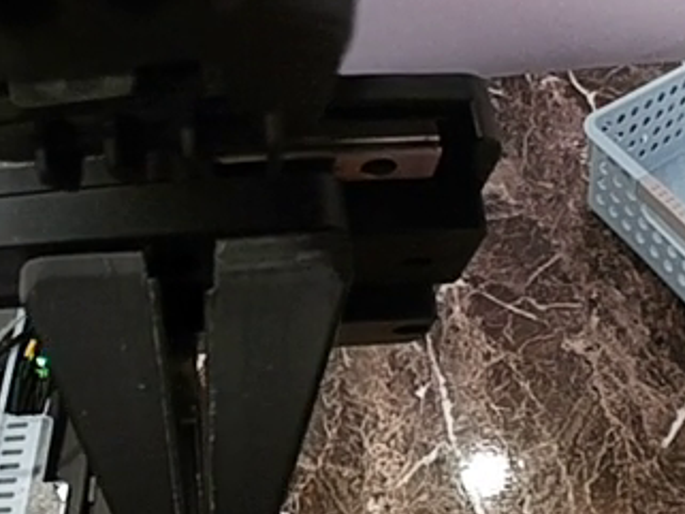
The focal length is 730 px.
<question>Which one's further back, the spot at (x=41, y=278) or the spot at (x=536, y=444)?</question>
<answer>The spot at (x=536, y=444).</answer>
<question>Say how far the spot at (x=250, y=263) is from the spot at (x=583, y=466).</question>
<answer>Approximately 369 mm.</answer>
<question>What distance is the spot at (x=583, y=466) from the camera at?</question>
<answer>Approximately 410 mm.</answer>
